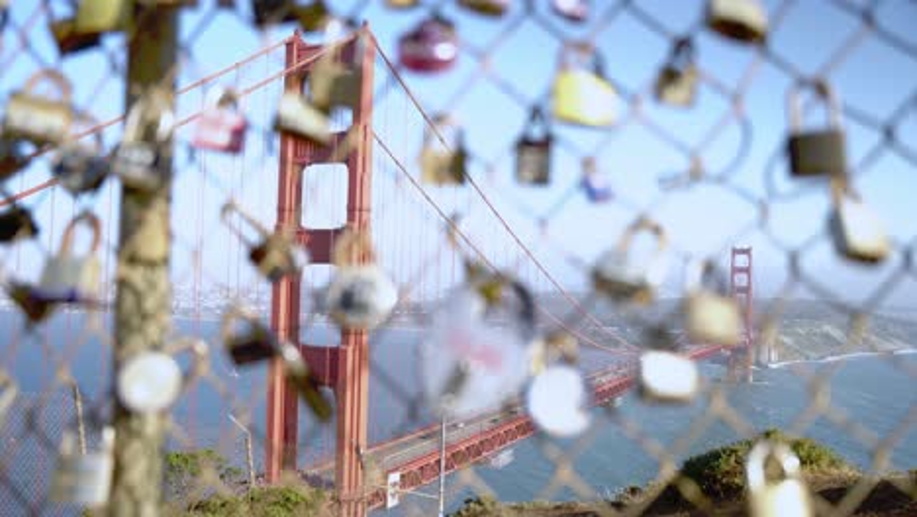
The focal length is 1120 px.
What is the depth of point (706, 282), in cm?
82.2
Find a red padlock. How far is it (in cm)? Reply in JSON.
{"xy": [220, 124], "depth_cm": 93.2}
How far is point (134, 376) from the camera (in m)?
0.837
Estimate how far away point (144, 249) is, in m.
0.860
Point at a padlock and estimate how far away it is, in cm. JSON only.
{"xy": [145, 143], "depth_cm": 85.6}
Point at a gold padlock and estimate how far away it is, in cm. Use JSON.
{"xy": [267, 245], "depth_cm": 88.6}
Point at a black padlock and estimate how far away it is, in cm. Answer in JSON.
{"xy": [818, 141], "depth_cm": 77.6}
